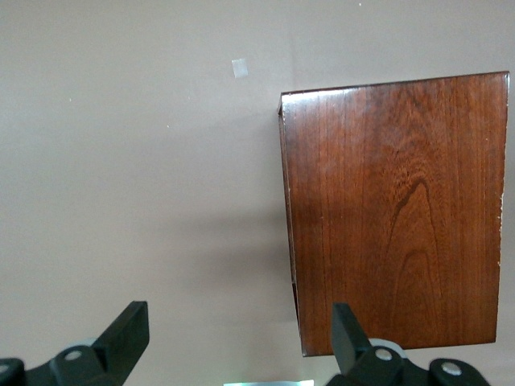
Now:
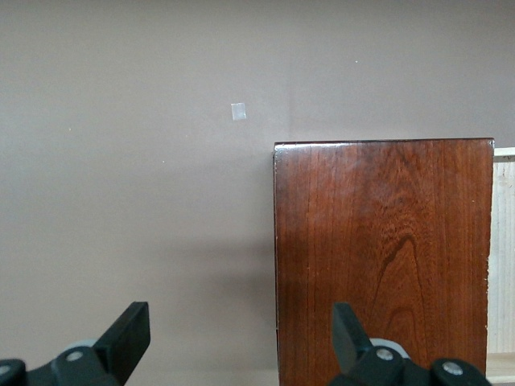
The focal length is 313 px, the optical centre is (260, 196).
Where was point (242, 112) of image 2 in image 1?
[244, 68]
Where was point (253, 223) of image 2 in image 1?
[262, 182]
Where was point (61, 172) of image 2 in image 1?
[67, 145]
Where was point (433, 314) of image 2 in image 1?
[446, 254]
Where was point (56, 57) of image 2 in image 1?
[46, 23]
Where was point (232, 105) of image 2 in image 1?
[232, 62]
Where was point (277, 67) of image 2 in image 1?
[276, 17]
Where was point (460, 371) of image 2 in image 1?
on the gripper
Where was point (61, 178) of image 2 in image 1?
[68, 150]
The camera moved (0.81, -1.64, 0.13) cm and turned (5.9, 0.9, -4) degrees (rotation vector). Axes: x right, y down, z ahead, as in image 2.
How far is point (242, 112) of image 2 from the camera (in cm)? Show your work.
In image 1: (244, 68)
Lens distortion: small
Corrected for the turn = (244, 68) rotated by (-5.9, -0.9, 4) degrees = (247, 103)
Disparity in y = 103 − 112 = -9 px, too small to triangulate
Depth ≈ 56.2 cm
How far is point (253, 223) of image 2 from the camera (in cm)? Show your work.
In image 1: (262, 182)
Lens distortion: small
Corrected for the turn = (262, 182) rotated by (-5.9, -0.9, 4) degrees = (257, 214)
Disparity in y = 214 − 223 = -9 px, too small to triangulate
Depth ≈ 57.8 cm
